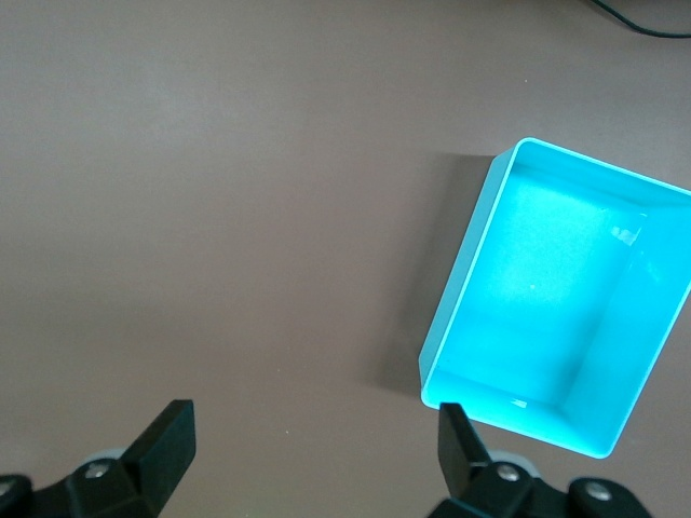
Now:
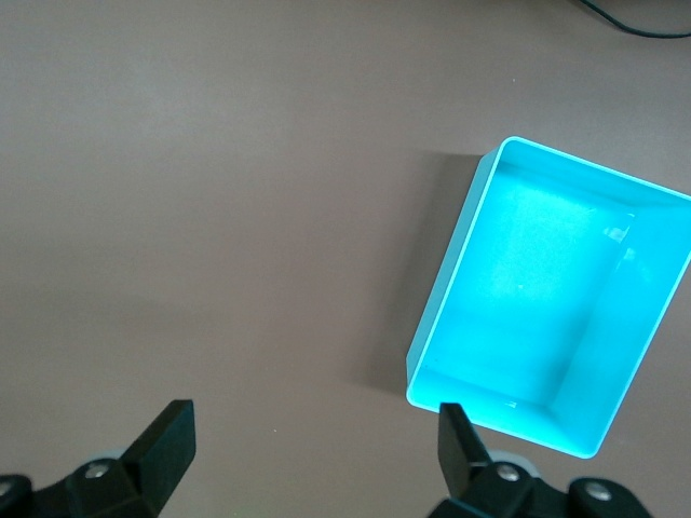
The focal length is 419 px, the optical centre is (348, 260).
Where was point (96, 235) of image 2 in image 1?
[108, 237]
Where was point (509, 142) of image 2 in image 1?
[523, 144]
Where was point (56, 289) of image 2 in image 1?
[69, 291]
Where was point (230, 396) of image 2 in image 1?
[242, 397]
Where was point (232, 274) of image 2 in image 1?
[244, 276]
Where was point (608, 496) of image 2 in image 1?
on the gripper
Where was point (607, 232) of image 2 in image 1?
[617, 232]
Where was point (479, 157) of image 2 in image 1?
[492, 157]
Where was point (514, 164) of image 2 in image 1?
[527, 165]
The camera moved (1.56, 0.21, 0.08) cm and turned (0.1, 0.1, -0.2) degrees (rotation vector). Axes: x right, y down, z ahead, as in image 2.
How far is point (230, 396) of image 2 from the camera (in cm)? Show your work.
Match in image 1: (242, 397)
Lens distortion: small
Corrected for the turn = (242, 397) rotated by (-0.1, -0.1, 0.2) degrees = (241, 397)
Shift in x = 241 - 230 = 11 px
Pixels from centre = 241 - 348 = -107 px
Depth = (focal length * move right - pixels from centre * move ahead) / shift = (419 * 1.56 - (-107) * 0.08) / 11 = (653.64 - (-8.56)) / 11 = 662.2 / 11 = 60.2 cm
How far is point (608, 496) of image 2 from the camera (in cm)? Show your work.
Match in image 1: it moves with the camera, so can't triangulate
Estimated depth: about 9.2 cm
